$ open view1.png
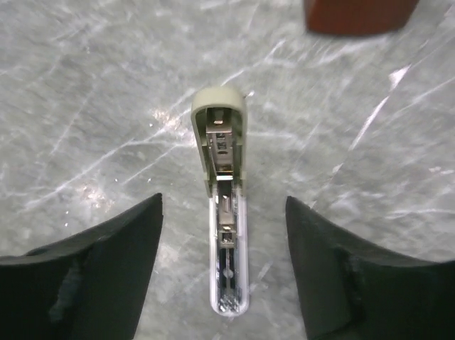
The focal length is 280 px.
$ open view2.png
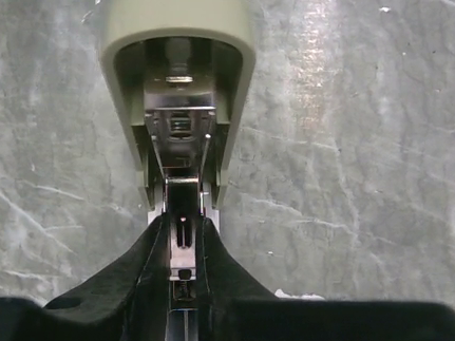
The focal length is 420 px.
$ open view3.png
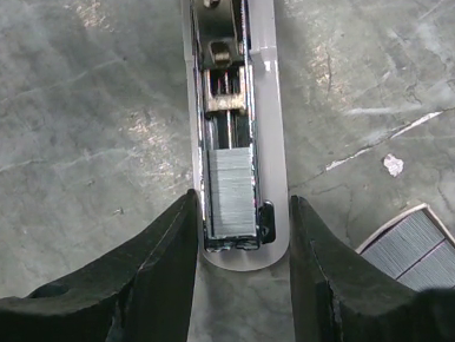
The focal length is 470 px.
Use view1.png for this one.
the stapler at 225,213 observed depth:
0.21 m
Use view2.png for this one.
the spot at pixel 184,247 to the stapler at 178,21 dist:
0.09 m
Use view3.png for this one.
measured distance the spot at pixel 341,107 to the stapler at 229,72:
0.04 m
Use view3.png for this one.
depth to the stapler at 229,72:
0.13 m
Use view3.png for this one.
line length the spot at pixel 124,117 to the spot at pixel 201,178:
0.04 m
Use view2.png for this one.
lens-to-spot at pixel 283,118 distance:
0.18 m
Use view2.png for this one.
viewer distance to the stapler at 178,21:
0.07 m
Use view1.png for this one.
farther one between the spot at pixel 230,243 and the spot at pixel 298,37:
the spot at pixel 298,37
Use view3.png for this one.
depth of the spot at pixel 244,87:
0.13 m
